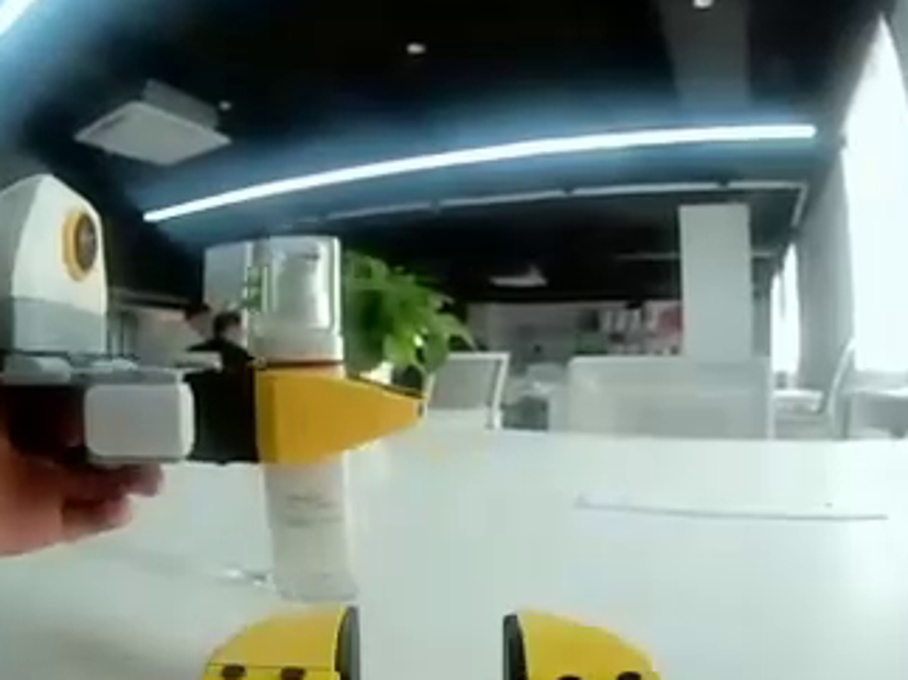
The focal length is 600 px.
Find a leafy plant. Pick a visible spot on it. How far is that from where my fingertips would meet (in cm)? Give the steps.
Where the fingertips would meet: at (503, 574), depth ≈ 12.8 cm
Leafy plant: at (400, 324), depth ≈ 94.2 cm
Ahead = object depth - fingertip depth = 94.2 - 12.8 = 81.4 cm
Right of the fingertips ≈ -9.4 cm
Down from the fingertips ≈ -6.5 cm
Total distance = √(ahead² + right² + down²) = √(81.4² + (-9.4)² + (-6.5)²) = 82.2 cm
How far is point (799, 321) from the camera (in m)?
4.53
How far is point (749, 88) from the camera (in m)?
3.10
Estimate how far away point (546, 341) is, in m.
5.19
